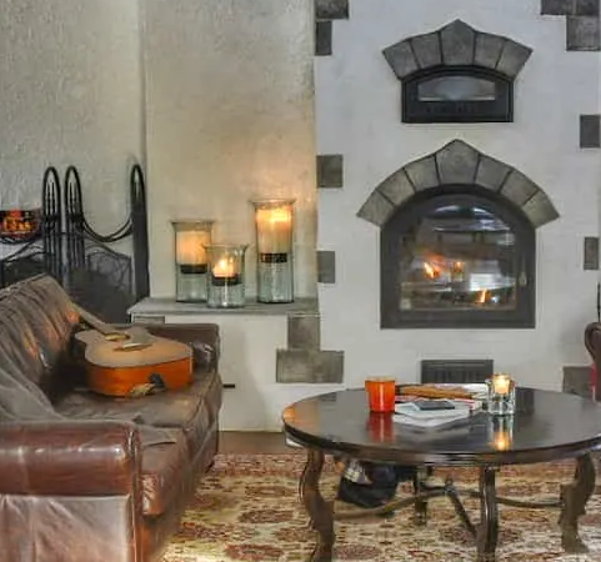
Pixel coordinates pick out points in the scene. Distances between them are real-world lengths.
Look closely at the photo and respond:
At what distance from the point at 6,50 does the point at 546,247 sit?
2.87 m

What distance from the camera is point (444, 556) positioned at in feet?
14.6

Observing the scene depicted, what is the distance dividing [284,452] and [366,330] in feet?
2.55

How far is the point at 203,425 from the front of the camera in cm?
496

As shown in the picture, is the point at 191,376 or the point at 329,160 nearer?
the point at 191,376

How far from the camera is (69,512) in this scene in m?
3.67

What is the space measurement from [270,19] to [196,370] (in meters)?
2.05

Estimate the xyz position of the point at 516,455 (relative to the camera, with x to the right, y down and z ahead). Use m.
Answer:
(0.58, 0.47, 3.89)

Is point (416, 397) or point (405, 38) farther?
point (405, 38)

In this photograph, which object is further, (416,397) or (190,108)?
(190,108)

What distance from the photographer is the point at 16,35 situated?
7.26m

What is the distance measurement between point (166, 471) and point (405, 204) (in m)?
2.77

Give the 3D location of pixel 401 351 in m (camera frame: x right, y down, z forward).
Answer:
(0.45, 0.32, 6.49)

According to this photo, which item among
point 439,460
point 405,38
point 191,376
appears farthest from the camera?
point 405,38

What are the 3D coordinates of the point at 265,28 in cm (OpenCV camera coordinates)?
(-16, -119, 687)

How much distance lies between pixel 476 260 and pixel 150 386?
1999mm

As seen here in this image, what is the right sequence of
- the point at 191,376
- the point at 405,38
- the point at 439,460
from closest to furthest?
the point at 439,460, the point at 191,376, the point at 405,38

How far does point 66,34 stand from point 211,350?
2322 mm

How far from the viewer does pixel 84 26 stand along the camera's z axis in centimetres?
724

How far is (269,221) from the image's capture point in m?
6.70

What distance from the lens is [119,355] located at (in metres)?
5.08

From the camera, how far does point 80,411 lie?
4.76 m

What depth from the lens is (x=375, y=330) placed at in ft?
21.3
